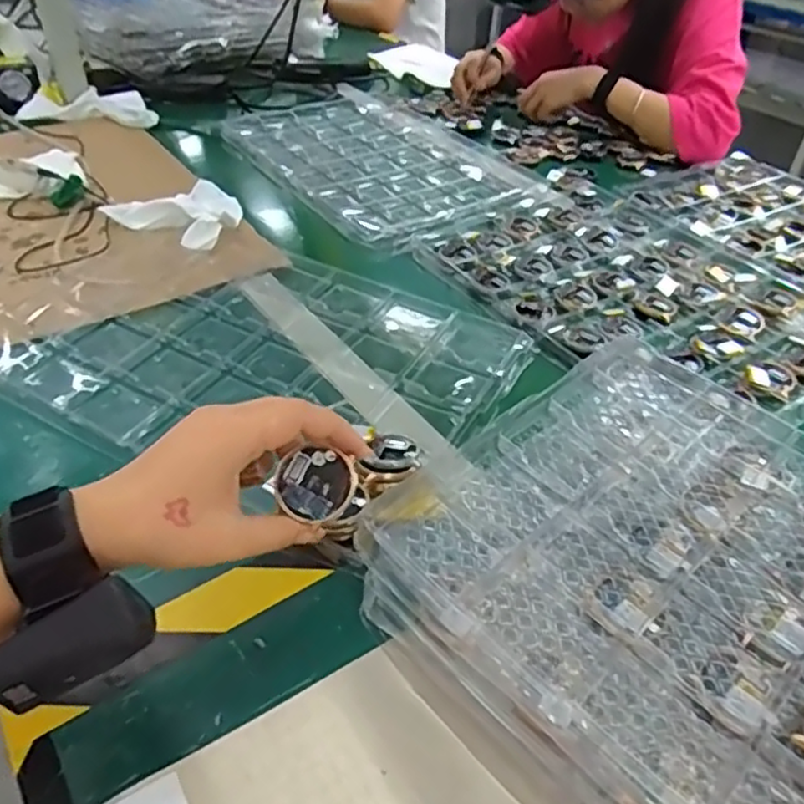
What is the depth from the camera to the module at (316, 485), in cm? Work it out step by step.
Edge pixels: (274, 484), (358, 484)
Real span across the view ~ 4.6 cm
Span in pixels = 358 - 274 = 84 px
Focal length ~ 660 px
Depth = focal length * real span / span in pixels = 660 * 4.6 / 84 = 36.1 cm
